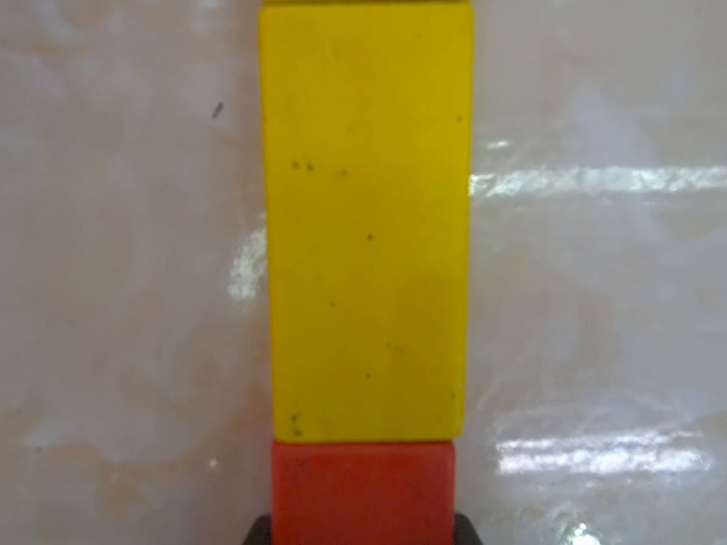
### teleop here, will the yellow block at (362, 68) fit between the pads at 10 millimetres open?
no

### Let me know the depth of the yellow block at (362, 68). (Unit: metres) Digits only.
0.069

